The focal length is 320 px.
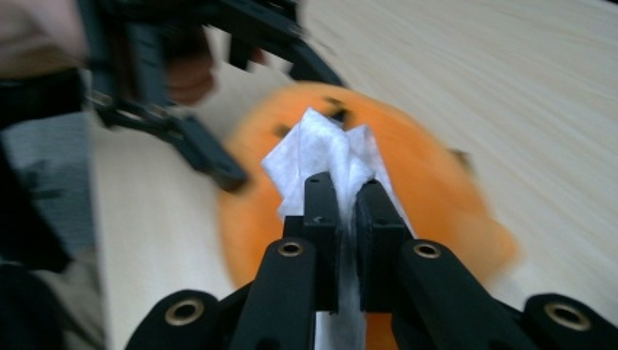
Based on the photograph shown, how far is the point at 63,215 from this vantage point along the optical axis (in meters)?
1.09

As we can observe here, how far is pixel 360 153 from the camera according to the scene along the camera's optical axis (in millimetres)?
104

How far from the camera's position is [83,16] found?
13.8 centimetres

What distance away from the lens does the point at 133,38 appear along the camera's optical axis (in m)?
0.14

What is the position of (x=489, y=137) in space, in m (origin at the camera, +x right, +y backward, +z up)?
(0.148, -0.259, 0.031)

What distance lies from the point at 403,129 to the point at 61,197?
54.29 inches

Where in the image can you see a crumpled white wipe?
[328,156]

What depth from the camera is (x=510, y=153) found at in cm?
24.7

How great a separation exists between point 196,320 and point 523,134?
290 mm

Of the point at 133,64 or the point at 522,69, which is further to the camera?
the point at 522,69

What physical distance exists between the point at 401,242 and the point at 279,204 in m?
0.05

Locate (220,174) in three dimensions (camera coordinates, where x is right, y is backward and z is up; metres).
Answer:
(-0.032, -0.117, 0.000)

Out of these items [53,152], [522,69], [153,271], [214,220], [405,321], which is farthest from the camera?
[53,152]

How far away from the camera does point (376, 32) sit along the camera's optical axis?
0.38m

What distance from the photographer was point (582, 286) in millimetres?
180

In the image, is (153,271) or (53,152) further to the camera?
(53,152)

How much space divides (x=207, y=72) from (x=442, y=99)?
0.21 metres

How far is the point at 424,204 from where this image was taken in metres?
0.10
